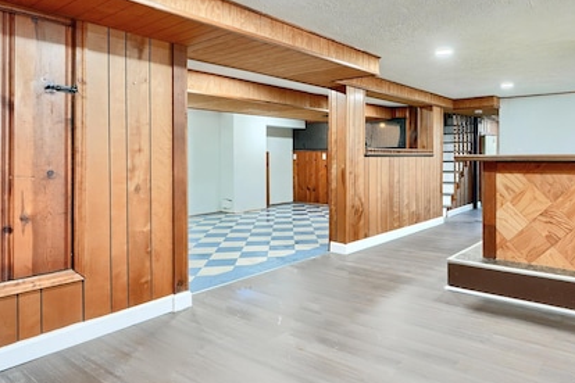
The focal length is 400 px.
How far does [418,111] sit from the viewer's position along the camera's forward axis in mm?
6716

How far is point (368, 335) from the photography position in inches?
107

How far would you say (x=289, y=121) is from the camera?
9770mm

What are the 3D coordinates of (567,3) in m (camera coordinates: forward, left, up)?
(2.46, -1.98, 1.33)

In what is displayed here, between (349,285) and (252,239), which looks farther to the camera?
(252,239)

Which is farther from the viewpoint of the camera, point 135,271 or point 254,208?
point 254,208

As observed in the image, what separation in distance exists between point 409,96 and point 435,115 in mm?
1048

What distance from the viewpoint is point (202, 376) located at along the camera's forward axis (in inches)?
93.2

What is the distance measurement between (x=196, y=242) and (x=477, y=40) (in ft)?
15.0

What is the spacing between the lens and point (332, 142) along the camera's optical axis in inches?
199

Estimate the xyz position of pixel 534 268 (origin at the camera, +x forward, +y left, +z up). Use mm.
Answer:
(2977, -1967, -616)

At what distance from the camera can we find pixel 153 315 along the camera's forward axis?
3.24 m

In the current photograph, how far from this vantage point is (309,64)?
3.78m

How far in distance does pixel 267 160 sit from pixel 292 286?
610 centimetres

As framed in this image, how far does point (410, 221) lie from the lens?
6079 millimetres

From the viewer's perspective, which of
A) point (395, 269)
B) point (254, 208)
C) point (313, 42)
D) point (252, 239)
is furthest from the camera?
point (254, 208)

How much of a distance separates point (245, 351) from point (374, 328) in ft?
2.89

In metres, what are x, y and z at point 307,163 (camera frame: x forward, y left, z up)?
(10.17, -0.57, 0.75)

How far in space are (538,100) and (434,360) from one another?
5.96 metres

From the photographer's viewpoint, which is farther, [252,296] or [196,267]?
[196,267]

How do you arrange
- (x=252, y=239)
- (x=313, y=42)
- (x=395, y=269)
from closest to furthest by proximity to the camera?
(x=313, y=42)
(x=395, y=269)
(x=252, y=239)

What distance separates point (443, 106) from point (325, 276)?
4.31m

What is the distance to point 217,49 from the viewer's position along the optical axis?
3.29 m
